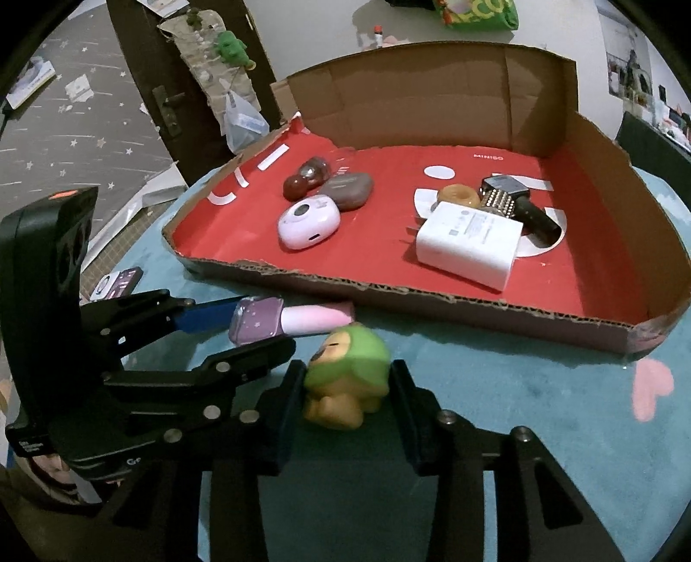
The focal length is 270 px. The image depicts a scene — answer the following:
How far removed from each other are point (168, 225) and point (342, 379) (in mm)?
211

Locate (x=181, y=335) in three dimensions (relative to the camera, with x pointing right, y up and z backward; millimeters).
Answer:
(-138, -30, -189)

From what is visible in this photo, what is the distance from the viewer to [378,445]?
107 millimetres

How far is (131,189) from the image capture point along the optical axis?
2.109 ft

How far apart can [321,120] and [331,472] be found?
0.39 metres

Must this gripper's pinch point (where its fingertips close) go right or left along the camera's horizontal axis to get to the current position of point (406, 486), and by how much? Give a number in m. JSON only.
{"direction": "right", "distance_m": 0.025}

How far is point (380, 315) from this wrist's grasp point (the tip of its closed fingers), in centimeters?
4.0

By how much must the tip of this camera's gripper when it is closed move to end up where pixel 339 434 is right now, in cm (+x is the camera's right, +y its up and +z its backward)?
(-0.4, -2.8, 1.4)

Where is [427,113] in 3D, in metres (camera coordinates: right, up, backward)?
(0.097, 0.223, -0.248)

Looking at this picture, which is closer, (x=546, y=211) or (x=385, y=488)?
(x=385, y=488)

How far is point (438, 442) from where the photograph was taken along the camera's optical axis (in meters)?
0.07

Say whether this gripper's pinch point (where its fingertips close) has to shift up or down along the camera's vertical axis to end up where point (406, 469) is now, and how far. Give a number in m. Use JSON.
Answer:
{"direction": "down", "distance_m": 0.038}

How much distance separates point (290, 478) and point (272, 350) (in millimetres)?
69

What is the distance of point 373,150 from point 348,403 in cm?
31.9

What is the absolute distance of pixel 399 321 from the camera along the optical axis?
145 mm

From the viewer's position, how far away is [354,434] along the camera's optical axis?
0.373ft

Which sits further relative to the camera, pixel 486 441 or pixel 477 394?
pixel 477 394

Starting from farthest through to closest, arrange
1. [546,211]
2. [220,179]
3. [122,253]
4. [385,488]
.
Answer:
1. [122,253]
2. [220,179]
3. [546,211]
4. [385,488]

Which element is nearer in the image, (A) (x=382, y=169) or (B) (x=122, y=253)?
(A) (x=382, y=169)

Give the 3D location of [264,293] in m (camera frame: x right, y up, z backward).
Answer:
(-0.060, 0.005, -0.188)

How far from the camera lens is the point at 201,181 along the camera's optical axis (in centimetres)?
50.5

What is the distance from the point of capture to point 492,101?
0.650 feet

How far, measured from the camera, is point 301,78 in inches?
10.19

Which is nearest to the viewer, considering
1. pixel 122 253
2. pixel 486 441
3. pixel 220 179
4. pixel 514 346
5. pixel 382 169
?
pixel 486 441

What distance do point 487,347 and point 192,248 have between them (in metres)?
0.25

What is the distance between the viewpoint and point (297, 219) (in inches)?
7.62

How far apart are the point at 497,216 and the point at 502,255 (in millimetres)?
35
